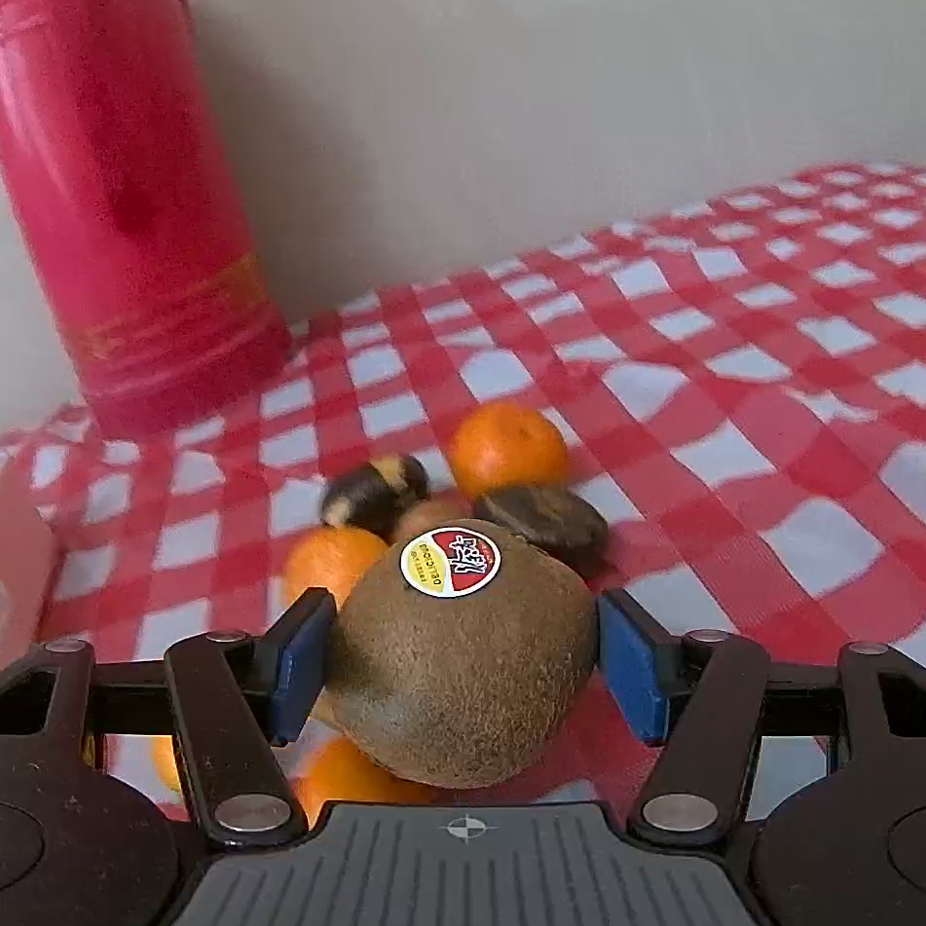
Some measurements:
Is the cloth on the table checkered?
Yes, it is checkered.
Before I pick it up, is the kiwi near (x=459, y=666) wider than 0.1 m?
Nope.
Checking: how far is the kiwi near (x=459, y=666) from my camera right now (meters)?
0.119 m.
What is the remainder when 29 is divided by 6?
The remainder is 5.
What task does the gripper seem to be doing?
Picking up a fruit
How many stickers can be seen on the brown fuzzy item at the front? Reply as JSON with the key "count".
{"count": 1}
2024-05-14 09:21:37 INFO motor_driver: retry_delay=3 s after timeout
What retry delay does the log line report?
3 s
